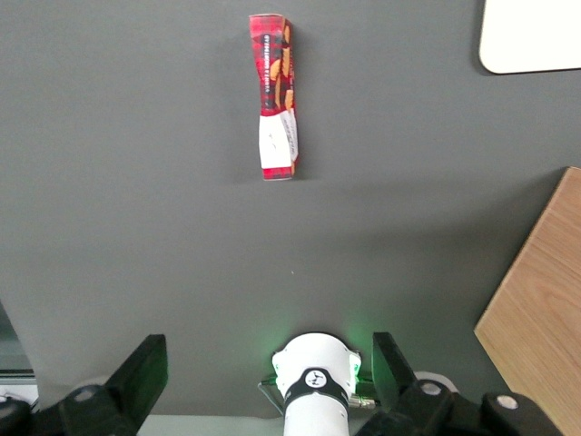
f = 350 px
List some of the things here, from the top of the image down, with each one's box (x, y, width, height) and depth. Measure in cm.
white rectangular board: [479, 0, 102, 74], 50.8 cm
red snack box: [250, 15, 48, 165], 45.0 cm
wooden board: [476, 168, 105, 268], 54.7 cm

